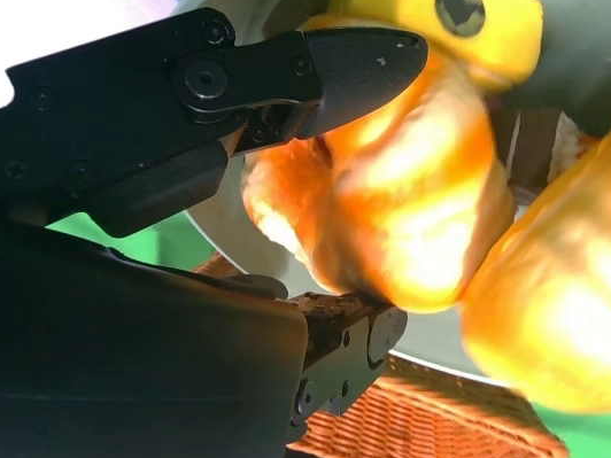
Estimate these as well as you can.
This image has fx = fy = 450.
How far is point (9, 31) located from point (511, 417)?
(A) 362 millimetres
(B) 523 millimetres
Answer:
A
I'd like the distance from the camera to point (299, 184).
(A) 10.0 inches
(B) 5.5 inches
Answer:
B
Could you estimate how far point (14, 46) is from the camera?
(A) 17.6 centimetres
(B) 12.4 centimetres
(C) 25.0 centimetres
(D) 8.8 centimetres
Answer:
C
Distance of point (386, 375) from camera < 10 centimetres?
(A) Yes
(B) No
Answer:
B
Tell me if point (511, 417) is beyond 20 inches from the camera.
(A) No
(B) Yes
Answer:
A
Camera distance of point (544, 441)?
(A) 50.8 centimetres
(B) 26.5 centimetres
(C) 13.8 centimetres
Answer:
B
